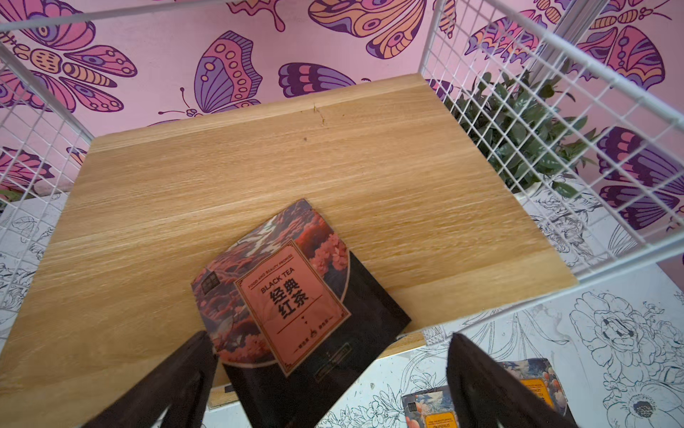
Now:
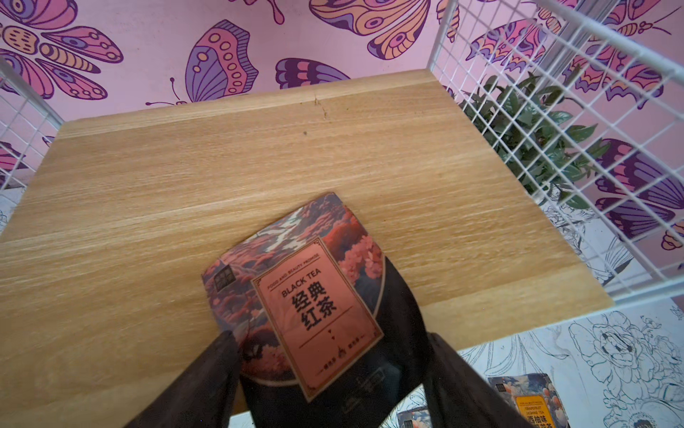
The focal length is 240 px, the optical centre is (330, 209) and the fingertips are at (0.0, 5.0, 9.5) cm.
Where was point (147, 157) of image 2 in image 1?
[167, 166]
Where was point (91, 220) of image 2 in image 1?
[123, 223]
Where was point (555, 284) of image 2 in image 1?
[526, 267]
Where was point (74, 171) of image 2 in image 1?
[107, 180]
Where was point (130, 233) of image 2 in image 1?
[157, 232]
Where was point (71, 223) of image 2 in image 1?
[107, 225]
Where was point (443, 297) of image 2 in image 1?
[426, 280]
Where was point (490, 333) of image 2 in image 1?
[466, 309]
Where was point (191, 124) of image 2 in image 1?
[204, 135]
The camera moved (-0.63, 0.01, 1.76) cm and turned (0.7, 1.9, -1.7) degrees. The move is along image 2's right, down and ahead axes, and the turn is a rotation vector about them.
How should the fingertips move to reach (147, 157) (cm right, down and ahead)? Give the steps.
In image 1: (167, 166)
Lens distortion: small
Without the rotation = (167, 166) rotated by (-0.7, -1.9, 1.7) degrees = (157, 163)
Shift in x = 157 - 147 = 10 px
Pixels from centre = 157 - 330 = -173 px
Depth = (focal length * move right - pixels from centre * move ahead) / shift = (240 * (-0.63) - (-173) * 1.76) / 10 = (-151.2 - (-304.48)) / 10 = 153.28 / 10 = 15.3 cm
Right of the camera = (x - centre x) * depth / focal length = (147 - 330) * 15.3 / 240 = -11.7 cm
Down from the camera = (y - centre y) * depth / focal length = (157 - 209) * 15.3 / 240 = -3.3 cm
Offset = (right, down, depth) - fingertips = (-11.7, -3.3, 15.3) - (0.0, 5.0, 9.5) = (-11.7, -8.3, 5.8) cm
Would the fingertips close on that exact spot? no
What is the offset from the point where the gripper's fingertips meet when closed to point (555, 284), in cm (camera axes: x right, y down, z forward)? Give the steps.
In image 1: (526, 267)
Lens distortion: small
Without the rotation = (526, 267) rotated by (-0.7, -1.9, 1.7) degrees = (512, 274)
Shift in x = 512 - 555 = -43 px
Pixels from centre = 512 - 330 = 182 px
Depth = (focal length * move right - pixels from centre * move ahead) / shift = (240 * (-0.63) - 182 * 1.76) / (-43) = (-151.2 - 320.32) / (-43) = -471.52 / (-43) = 11.0 cm
Right of the camera ≈ 10.4 cm
Down from the camera ≈ 3.2 cm
Offset = (right, down, depth) - fingertips = (10.4, 3.2, 11.0) - (0.0, 5.0, 9.5) = (10.4, -1.8, 1.5) cm
Would the fingertips close on that exact spot? no
